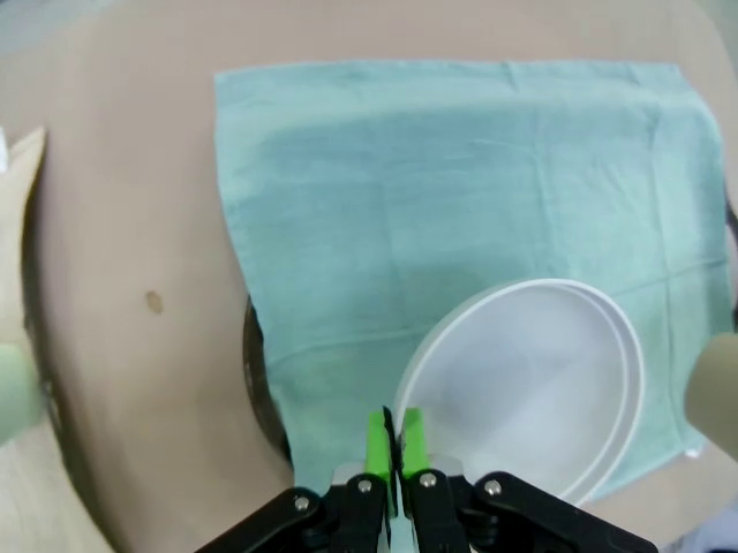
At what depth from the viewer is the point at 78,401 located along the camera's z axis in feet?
0.742

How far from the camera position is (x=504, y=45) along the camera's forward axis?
0.912 feet

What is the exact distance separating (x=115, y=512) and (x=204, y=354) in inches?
5.79

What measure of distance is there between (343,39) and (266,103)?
72 mm

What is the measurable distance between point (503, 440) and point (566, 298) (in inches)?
2.68

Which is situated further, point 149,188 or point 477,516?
point 149,188

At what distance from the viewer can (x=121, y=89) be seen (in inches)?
8.66

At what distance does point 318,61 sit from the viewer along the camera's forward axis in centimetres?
24.8

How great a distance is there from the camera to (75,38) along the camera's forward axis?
20.7cm

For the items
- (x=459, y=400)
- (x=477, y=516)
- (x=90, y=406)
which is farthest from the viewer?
(x=90, y=406)

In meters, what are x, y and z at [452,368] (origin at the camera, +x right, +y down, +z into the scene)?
(0.036, 0.033, 0.162)

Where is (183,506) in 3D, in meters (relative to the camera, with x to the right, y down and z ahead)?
(-0.125, 0.155, 0.247)

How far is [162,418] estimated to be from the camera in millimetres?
241

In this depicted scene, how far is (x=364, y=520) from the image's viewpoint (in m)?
0.090

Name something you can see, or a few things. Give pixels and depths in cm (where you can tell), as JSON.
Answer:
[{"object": "bowl", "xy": [526, 387], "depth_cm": 17.0}, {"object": "mat", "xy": [461, 195]}]

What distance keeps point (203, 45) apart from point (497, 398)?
0.885 feet

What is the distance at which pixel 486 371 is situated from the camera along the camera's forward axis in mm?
165

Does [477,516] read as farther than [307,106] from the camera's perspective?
No
